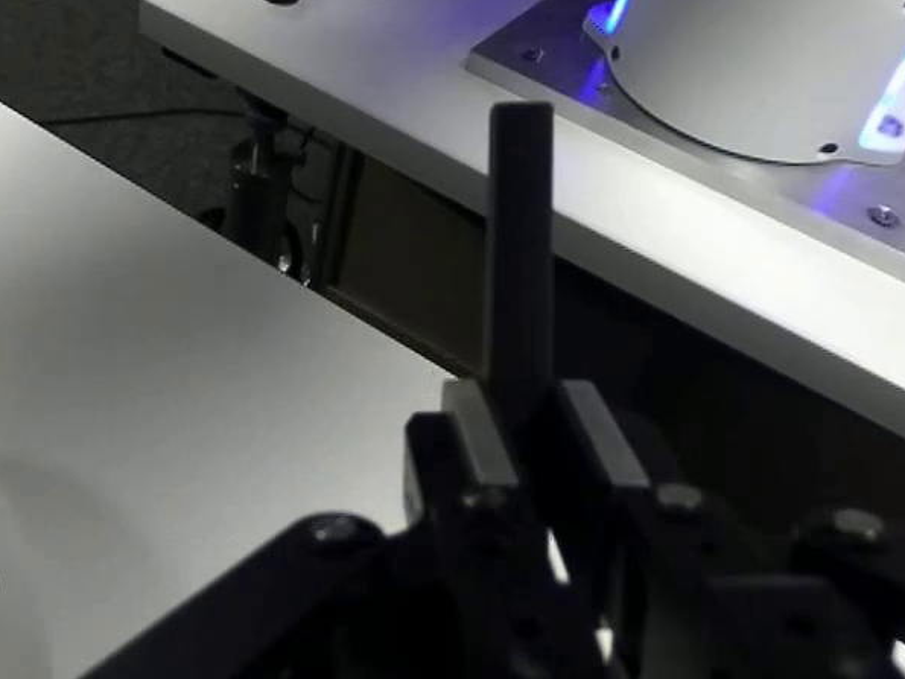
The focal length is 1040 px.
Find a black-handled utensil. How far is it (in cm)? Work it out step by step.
Location: (519, 233)
Endpoints: (518, 101), (518, 437)
Size in the image = 437 - 101 = 336 px
Actual size ≈ 5.4 cm
Depth = focal length * actual size / size in the image = 1040 * 5.4 / 336 = 16.7 cm
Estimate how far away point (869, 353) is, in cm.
46.8
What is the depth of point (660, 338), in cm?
57.5
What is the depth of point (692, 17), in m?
0.530
